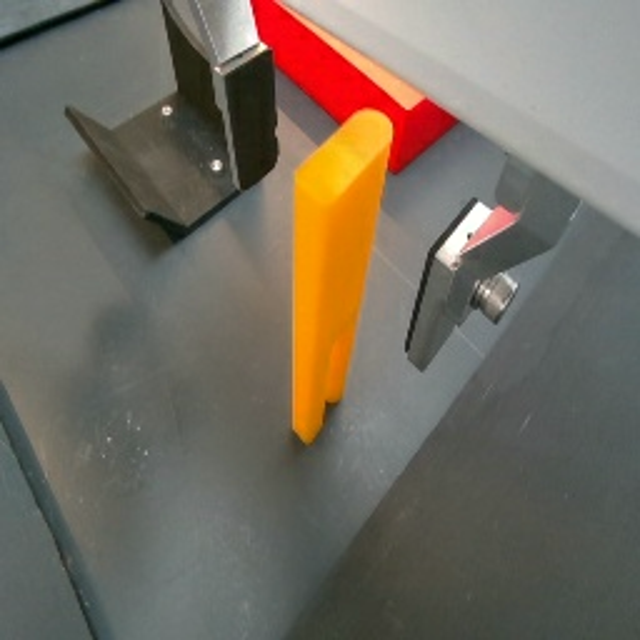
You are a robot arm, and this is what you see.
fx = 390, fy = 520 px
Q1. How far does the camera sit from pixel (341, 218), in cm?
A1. 12.5 centimeters.

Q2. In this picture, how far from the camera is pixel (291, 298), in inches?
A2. 11.2 inches.

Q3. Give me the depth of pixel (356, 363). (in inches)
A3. 10.4 inches.

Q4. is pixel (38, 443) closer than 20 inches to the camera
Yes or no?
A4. Yes.

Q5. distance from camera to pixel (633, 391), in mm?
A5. 178 millimeters.

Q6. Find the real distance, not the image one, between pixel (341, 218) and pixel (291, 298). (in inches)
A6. 6.4 inches.

